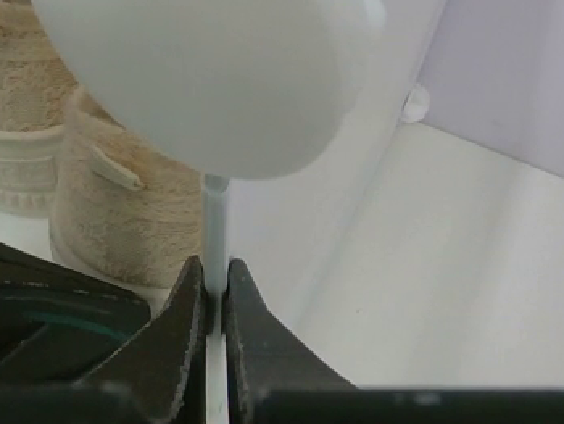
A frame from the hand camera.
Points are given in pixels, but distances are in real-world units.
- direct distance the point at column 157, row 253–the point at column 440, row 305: 11.2 inches.
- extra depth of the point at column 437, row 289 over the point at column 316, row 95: 13.9 inches.
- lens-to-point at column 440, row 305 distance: 16.3 inches.
